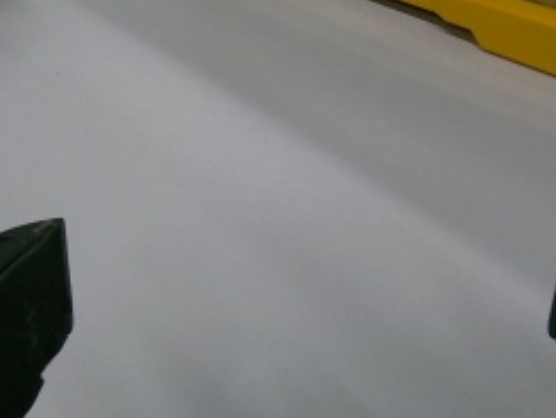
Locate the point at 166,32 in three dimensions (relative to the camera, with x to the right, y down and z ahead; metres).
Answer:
(-0.067, -0.106, 0.293)

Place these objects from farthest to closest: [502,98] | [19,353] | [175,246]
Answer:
[502,98] > [175,246] > [19,353]

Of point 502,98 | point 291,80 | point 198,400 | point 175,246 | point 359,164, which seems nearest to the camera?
point 198,400

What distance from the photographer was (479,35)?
0.249m

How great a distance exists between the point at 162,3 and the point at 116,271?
8.39 inches

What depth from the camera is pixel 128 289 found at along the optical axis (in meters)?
0.172

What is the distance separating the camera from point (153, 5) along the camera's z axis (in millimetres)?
319

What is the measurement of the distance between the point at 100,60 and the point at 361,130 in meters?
0.159

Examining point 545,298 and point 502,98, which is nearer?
point 545,298

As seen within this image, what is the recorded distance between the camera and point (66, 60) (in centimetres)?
28.1

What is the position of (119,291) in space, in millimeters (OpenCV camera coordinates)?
(-56, 29, 172)

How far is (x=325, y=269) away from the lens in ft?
0.564

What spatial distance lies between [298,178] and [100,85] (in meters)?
0.130

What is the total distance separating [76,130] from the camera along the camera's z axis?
23.5cm

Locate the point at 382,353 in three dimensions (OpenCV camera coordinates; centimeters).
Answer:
(3.1, 4.3, 15.0)

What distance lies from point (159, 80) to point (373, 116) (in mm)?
114

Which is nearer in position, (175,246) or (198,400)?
(198,400)

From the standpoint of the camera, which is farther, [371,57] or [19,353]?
[371,57]

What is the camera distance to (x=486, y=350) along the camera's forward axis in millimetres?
148

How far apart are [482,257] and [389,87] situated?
103 millimetres

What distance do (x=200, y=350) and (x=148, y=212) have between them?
2.58 inches

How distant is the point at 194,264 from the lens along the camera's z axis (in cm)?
17.7

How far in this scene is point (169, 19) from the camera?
0.304 metres
